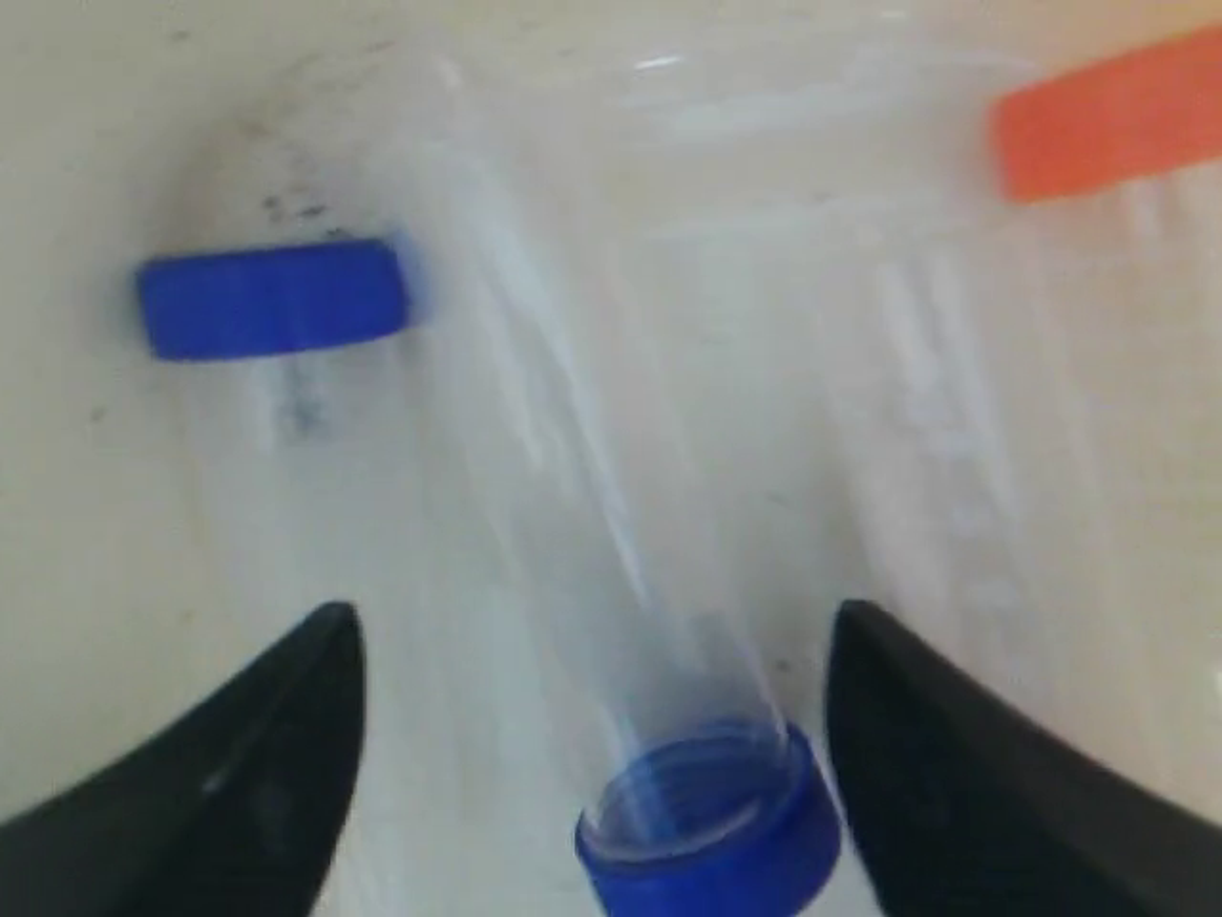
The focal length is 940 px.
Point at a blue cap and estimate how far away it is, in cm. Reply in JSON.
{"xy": [329, 295], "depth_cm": 12.2}
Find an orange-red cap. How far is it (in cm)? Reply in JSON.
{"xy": [1051, 153], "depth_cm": 11.2}
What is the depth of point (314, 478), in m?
0.134
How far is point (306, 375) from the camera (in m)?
0.132
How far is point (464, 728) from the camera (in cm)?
13.7
